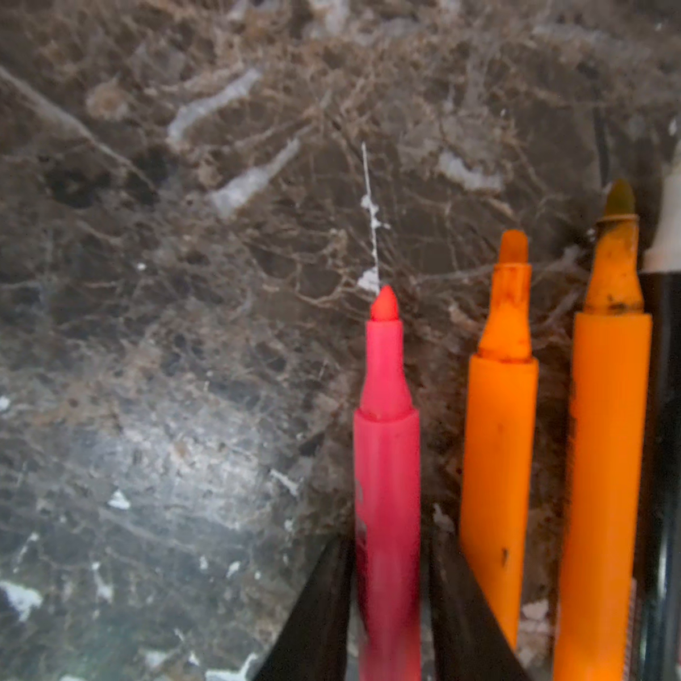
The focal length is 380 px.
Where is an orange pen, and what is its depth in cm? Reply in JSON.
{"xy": [503, 374], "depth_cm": 8.0}
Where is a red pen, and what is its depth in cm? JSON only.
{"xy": [386, 417], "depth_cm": 8.0}
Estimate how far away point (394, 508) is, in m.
0.081
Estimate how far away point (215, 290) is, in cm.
8.8
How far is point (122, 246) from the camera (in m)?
0.086
